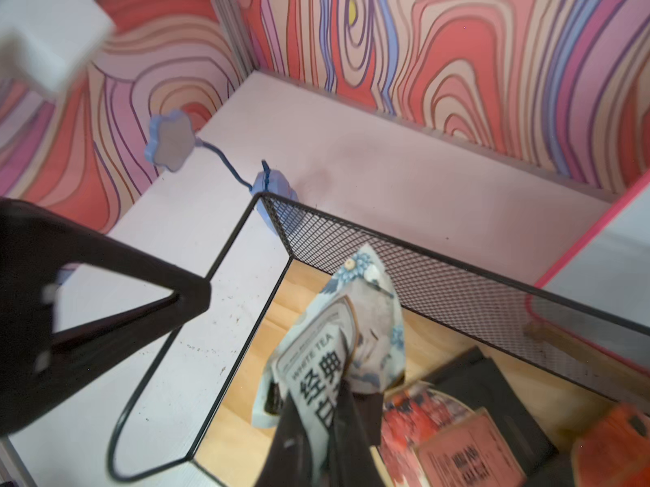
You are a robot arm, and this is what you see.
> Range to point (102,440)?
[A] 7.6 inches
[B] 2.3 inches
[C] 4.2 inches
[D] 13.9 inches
D
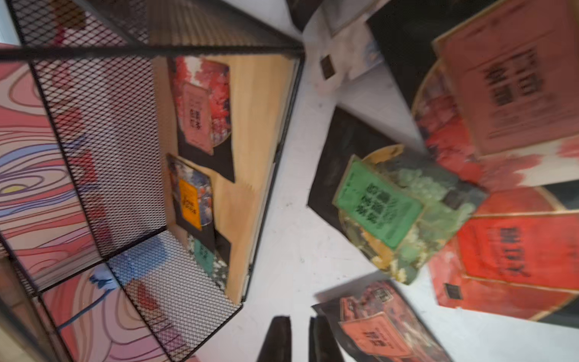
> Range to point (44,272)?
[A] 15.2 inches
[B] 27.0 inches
B
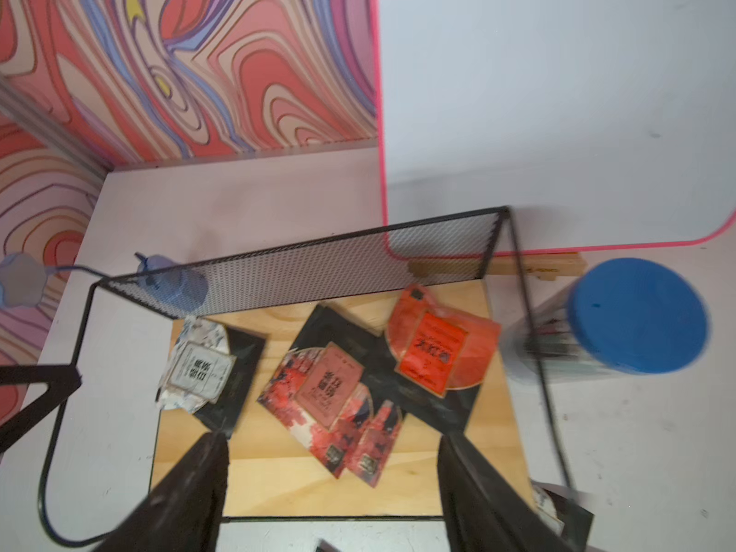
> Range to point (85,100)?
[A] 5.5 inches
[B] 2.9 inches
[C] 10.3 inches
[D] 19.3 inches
D
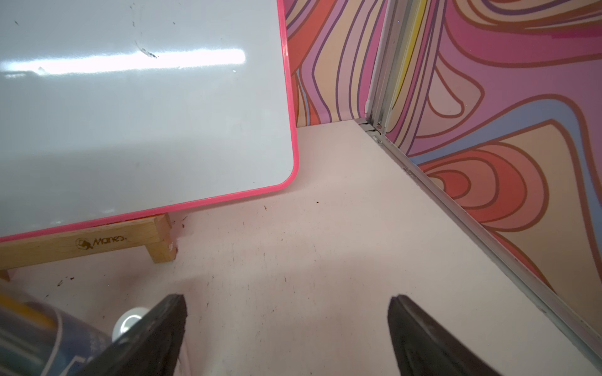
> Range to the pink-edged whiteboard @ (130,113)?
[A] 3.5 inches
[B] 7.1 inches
B
